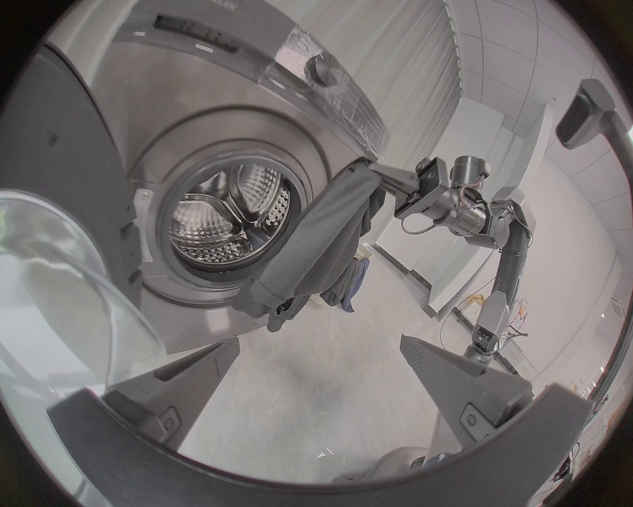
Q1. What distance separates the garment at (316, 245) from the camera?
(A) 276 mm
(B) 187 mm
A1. B

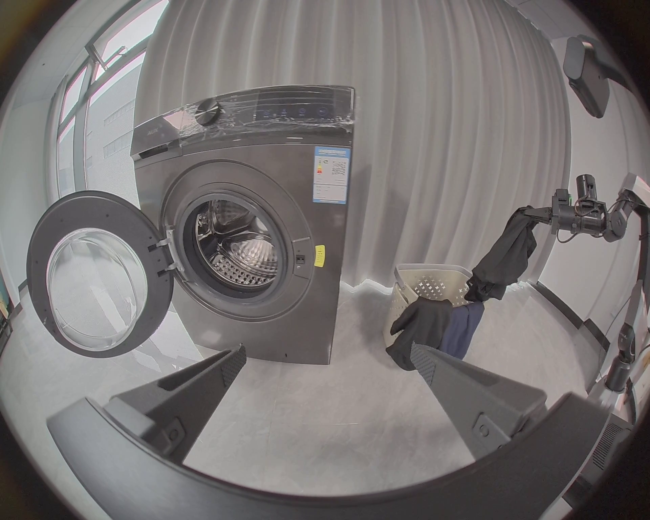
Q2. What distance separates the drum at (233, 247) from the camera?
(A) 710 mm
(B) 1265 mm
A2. A

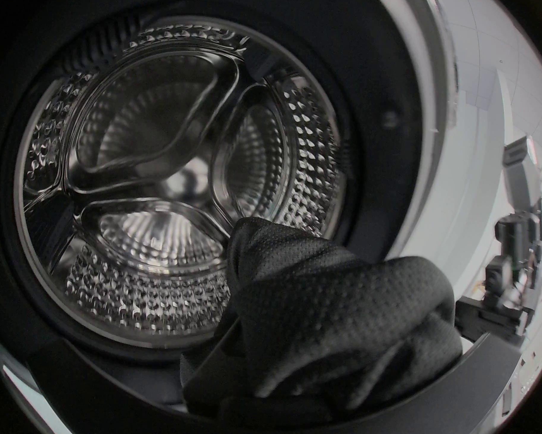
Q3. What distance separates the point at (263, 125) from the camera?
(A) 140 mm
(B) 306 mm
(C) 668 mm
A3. B

